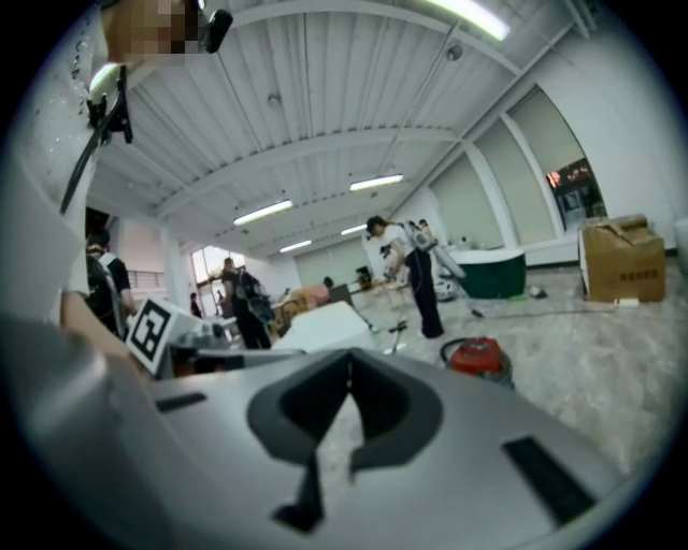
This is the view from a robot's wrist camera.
The distance from the camera to the spot at pixel (442, 181) comes out to 3.41 metres.
The spot at pixel (452, 223) has a depth from the camera of 3.63 metres.
The camera depth at the spot at pixel (298, 140) is 1.92 metres.
